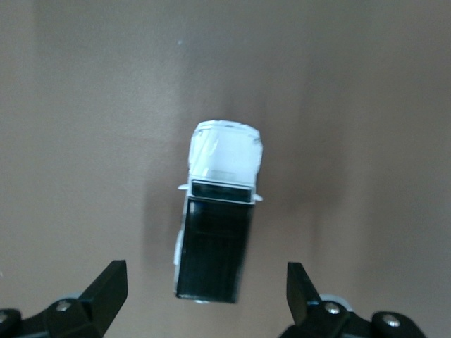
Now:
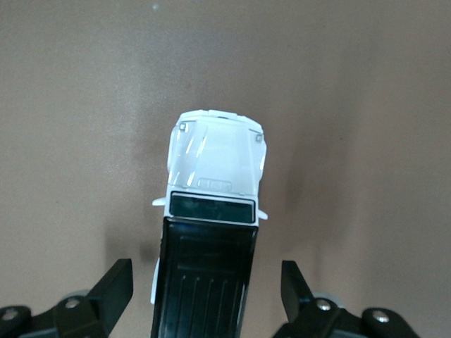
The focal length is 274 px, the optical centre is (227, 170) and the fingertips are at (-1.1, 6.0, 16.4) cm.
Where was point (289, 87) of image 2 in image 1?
[284, 103]
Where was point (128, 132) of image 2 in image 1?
[158, 135]
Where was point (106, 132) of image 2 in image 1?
[141, 136]
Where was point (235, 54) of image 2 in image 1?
[239, 76]
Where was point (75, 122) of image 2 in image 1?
[119, 128]
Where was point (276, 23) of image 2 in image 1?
[272, 53]
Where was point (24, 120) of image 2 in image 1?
[80, 126]
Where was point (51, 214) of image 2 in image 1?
[100, 196]
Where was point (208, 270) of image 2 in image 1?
[218, 235]
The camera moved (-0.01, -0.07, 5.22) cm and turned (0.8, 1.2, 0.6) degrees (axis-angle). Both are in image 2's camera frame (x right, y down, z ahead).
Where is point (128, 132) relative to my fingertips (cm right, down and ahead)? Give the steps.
In image 1: (158, 135)
Lens distortion: small
Without the rotation = (158, 135) rotated by (-0.8, -1.2, -0.6) degrees = (152, 139)
Disparity in x = 152 - 128 = 24 px
Pixels from centre = 152 - 227 = -75 px
Depth = (focal length * move right - pixels from centre * move ahead) / disparity = (274 * (-0.01) - (-75) * 5.22) / 24 = (-2.74 - (-391.5)) / 24 = 388.76 / 24 = 16.2 cm
Right of the camera = (x - centre x) * depth / focal length = (128 - 227) * 16.2 / 274 = -5.9 cm
Down from the camera = (y - centre y) * depth / focal length = (132 - 170) * 16.2 / 274 = -2.2 cm
From the fingertips = (right, down, depth) - fingertips = (-5.9, -2.2, 16.2) - (-1.1, 6.0, 16.4) = (-4.8, -8.2, -0.2) cm
Would closing now pinch that exact spot? no
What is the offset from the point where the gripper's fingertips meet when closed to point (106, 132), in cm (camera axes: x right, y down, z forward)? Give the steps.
In image 1: (141, 136)
Lens distortion: small
Without the rotation = (141, 136) rotated by (-0.8, -1.2, -0.6) degrees = (134, 141)
Disparity in x = 134 - 106 = 28 px
Pixels from centre = 134 - 227 = -93 px
Depth = (focal length * move right - pixels from centre * move ahead) / disparity = (274 * (-0.01) - (-93) * 5.22) / 28 = (-2.74 - (-485.46)) / 28 = 482.72 / 28 = 17.2 cm
Right of the camera = (x - centre x) * depth / focal length = (106 - 227) * 17.2 / 274 = -7.6 cm
Down from the camera = (y - centre y) * depth / focal length = (132 - 170) * 17.2 / 274 = -2.4 cm
From the fingertips = (right, down, depth) - fingertips = (-7.6, -2.4, 17.2) - (-1.1, 6.0, 16.4) = (-6.5, -8.4, 0.8) cm
Would closing now pinch that exact spot? no
